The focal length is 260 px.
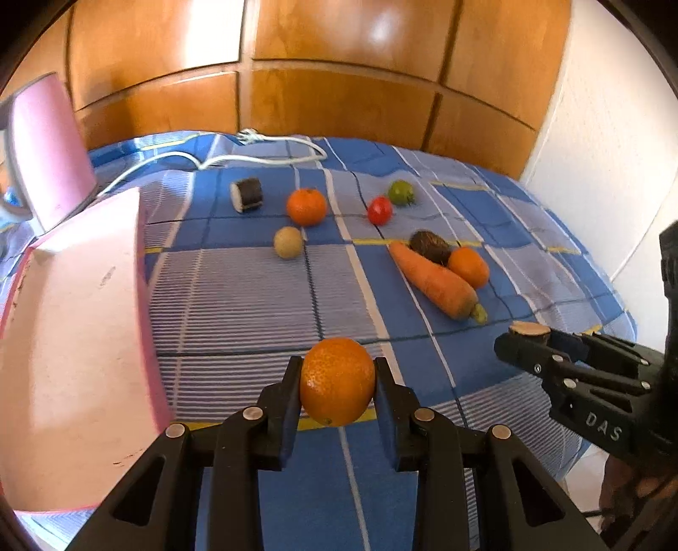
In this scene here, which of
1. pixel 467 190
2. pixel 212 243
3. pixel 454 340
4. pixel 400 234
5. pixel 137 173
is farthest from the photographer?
pixel 467 190

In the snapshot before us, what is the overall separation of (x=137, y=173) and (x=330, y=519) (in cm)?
47.0

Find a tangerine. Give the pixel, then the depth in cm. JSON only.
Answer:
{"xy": [306, 206], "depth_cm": 22.6}

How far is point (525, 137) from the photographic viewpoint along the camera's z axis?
47.3 centimetres

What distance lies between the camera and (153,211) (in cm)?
23.0

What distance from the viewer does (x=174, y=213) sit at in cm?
23.1

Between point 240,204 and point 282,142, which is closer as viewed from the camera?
point 240,204

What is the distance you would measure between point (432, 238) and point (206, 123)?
432mm

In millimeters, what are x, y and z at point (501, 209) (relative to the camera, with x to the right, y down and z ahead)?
(272, -142, 350)

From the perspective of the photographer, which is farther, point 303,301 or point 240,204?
point 240,204

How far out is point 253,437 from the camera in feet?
0.23

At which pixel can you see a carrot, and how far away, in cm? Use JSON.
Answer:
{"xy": [433, 279], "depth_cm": 18.9}

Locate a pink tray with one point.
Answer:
(68, 360)

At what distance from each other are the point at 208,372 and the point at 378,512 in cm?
12.1

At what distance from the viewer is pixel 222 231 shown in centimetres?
22.3

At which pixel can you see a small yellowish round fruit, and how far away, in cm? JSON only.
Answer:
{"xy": [287, 243], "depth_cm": 19.7}

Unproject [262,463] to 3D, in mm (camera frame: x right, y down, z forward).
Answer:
(-22, 51, 65)

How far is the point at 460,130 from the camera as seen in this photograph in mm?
455

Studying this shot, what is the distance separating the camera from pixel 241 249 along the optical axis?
0.687 ft

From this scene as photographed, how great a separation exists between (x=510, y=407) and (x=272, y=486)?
0.522ft

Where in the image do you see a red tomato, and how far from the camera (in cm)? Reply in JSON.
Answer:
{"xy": [379, 210], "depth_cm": 24.8}

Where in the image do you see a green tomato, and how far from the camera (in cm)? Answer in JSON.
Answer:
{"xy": [402, 193], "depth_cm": 28.2}

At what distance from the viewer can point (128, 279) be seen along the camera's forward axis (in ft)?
0.54
